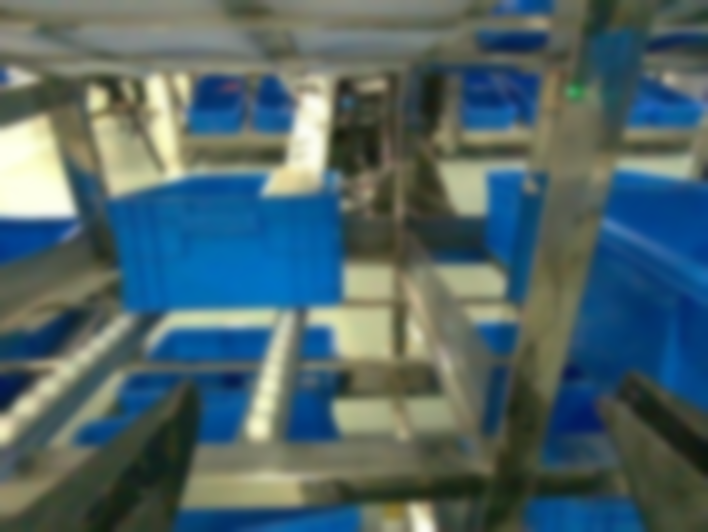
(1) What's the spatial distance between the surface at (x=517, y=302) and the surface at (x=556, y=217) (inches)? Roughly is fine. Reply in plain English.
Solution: roughly 3 in
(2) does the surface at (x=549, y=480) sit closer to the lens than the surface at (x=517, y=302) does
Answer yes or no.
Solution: No
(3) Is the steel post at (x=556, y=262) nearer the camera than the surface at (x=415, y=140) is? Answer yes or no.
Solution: Yes
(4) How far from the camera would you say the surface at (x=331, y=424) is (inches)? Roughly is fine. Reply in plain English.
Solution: It's 36 in away.
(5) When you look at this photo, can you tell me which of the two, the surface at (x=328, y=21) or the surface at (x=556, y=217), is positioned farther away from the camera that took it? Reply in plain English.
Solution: The surface at (x=328, y=21) is further.
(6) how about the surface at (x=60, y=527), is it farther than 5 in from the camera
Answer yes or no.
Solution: No
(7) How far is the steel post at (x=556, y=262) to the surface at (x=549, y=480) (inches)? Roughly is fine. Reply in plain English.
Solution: Roughly 8 in in a straight line.
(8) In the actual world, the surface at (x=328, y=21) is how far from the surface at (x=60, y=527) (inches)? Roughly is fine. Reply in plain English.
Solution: 19 in or so.
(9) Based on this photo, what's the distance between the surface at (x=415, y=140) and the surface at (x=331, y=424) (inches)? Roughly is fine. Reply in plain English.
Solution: 23 in or so.
